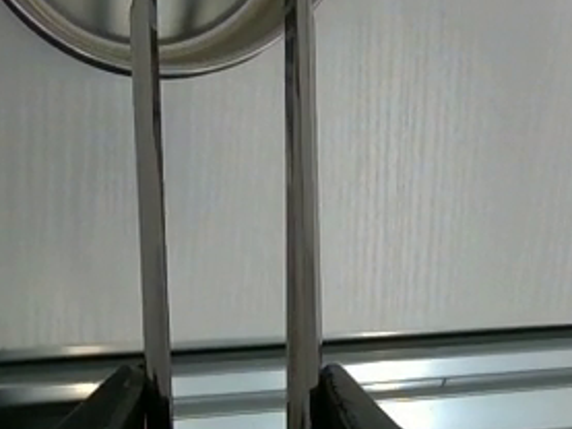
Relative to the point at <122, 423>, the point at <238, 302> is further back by 0.213 meters.
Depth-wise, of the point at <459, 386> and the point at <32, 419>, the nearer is the point at <32, 419>.
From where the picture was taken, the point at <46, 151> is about 0.293 meters away.
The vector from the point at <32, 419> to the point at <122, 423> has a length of 0.212 meters.
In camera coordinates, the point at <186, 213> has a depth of 0.312 meters.
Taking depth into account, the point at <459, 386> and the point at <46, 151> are 0.202 meters apart.
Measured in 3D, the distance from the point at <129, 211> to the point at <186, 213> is 0.022 meters.
